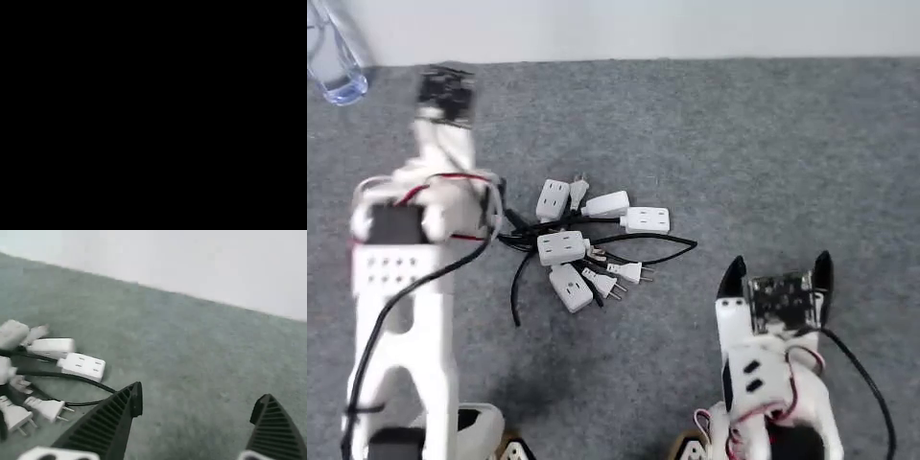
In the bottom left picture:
The plug located at <45, 408> lies at roughly 24.9 cm from the camera.
The distance of pixel <152, 263> from the outlet block located at <82, 366> is about 27.5 cm.
The distance from the camera to the outlet block located at <82, 366> is 29.2 cm.
The distance between the camera and pixel <101, 355> comes out to 31.3 cm.
